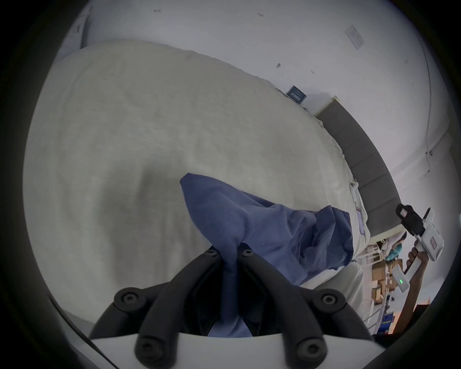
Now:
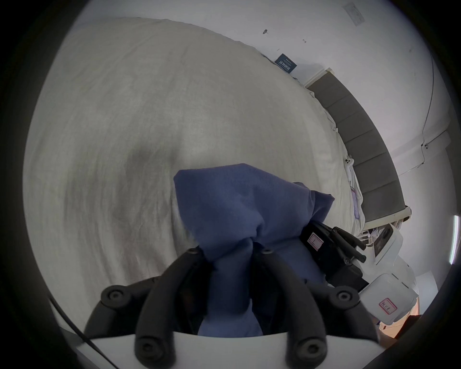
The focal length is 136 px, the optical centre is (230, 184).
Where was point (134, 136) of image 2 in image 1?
[231, 185]
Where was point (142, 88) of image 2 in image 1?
[222, 147]
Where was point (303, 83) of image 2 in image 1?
[312, 112]
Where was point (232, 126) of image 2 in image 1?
[276, 175]
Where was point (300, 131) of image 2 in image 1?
[314, 168]
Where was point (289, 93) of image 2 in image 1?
[304, 133]
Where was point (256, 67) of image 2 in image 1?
[279, 111]
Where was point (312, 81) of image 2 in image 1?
[319, 110]
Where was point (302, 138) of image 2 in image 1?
[316, 174]
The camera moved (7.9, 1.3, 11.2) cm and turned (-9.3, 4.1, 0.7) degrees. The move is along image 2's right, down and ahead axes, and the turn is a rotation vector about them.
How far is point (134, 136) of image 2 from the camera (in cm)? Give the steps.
Same point in image 1: (231, 185)
Lens distortion: too large to triangulate
Estimated depth ≈ 10.5 cm
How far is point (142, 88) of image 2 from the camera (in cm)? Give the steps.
Same point in image 1: (222, 147)
Lens distortion: too large to triangulate
Estimated depth ≈ 12.0 cm
